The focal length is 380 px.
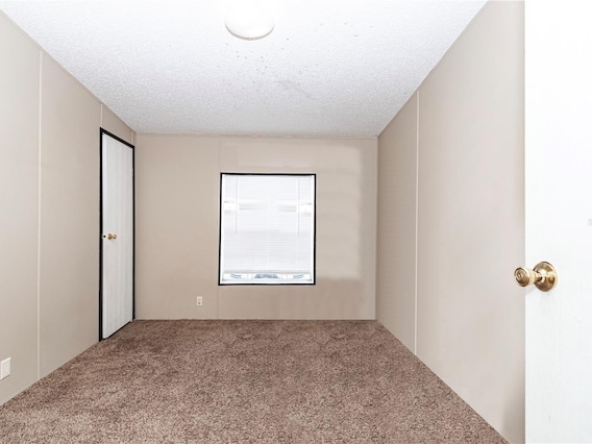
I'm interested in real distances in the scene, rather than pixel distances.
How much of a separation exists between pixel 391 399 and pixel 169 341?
2.42m

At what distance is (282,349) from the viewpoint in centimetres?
365

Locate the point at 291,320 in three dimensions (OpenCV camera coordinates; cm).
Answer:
(-6, 130, 498)

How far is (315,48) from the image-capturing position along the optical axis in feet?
8.95

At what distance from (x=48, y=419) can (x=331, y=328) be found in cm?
302

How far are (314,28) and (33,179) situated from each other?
7.31 feet

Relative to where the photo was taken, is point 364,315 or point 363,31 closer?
point 363,31

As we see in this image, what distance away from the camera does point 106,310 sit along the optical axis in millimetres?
4021

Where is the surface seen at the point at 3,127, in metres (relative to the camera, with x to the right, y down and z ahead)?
(-1.83, -0.59, 2.35)

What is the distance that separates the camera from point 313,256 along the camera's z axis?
516cm

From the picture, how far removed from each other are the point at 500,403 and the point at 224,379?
184 centimetres

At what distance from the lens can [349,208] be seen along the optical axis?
5133 millimetres

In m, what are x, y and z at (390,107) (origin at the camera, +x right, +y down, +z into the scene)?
(0.98, -1.19, 3.95)

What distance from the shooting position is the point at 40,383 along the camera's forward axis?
8.91 ft

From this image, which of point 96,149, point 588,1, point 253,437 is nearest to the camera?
point 588,1

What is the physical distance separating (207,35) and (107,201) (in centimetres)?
230

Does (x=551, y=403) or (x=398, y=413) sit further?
(x=398, y=413)

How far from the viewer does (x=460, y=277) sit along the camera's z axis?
2.56 metres

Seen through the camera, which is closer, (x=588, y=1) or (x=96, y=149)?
(x=588, y=1)

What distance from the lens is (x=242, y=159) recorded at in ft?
16.6

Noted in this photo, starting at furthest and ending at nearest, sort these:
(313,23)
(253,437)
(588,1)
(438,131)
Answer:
(438,131) > (313,23) > (253,437) > (588,1)

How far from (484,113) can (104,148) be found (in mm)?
3569

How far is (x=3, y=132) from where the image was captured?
7.70 feet
